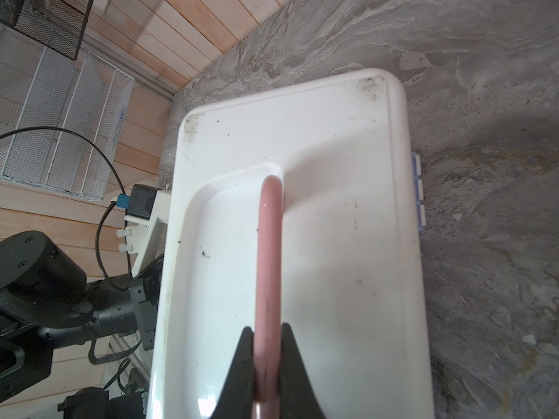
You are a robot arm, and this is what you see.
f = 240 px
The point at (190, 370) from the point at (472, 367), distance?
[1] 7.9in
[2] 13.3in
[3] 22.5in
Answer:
1
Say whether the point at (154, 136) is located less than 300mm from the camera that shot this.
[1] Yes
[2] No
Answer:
2
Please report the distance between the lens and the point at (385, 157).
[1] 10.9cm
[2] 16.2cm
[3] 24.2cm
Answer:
1
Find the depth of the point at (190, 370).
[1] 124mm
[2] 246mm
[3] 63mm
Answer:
1
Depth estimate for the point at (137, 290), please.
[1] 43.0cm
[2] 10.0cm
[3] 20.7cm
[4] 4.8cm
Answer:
3
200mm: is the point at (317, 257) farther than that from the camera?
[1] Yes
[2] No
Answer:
2
